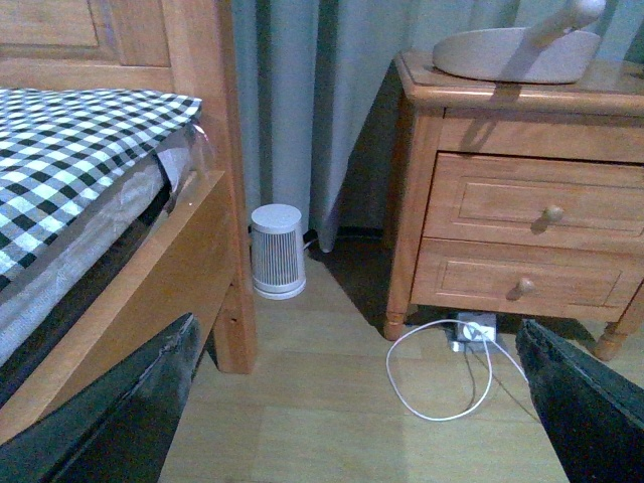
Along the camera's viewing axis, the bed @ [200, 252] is 43.6 centimetres out.
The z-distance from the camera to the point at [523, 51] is 53.0 centimetres.
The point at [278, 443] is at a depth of 65.6 centimetres.
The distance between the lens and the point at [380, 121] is 93.3 centimetres.
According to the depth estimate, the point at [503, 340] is 84.3 centimetres from the camera.
